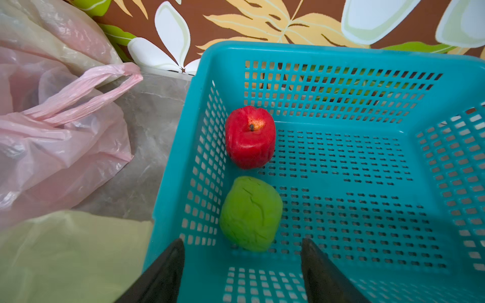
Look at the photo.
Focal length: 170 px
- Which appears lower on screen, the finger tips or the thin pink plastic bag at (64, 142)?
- The finger tips
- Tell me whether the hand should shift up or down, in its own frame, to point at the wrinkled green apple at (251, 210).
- Down
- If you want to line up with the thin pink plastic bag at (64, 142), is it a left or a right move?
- Left
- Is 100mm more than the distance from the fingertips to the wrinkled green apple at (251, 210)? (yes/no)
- Yes
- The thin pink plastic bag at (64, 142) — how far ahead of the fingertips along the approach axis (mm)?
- 104mm
